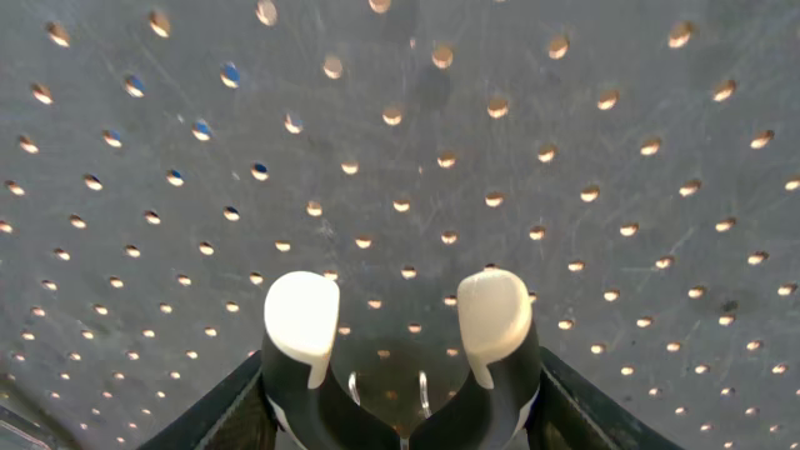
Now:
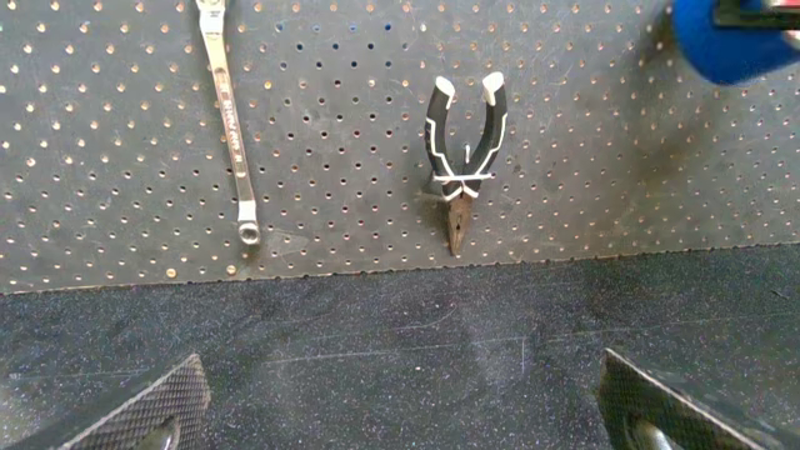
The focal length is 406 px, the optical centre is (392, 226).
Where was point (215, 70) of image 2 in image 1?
out of view
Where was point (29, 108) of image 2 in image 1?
out of view
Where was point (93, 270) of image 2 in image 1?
out of view
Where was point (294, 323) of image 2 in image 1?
out of view
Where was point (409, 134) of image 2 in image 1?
hidden
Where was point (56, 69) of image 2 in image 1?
out of view
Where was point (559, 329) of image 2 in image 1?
out of view
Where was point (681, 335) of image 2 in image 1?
out of view
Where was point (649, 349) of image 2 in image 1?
out of view
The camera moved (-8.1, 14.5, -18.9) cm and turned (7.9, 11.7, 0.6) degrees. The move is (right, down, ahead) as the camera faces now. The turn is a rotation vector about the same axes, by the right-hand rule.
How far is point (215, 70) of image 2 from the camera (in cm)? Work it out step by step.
Match in image 1: out of view, so can't triangulate
Estimated depth ~ 28.3 cm
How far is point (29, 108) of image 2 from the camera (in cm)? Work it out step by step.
Match in image 1: out of view, so can't triangulate
Estimated depth ~ 29.0 cm
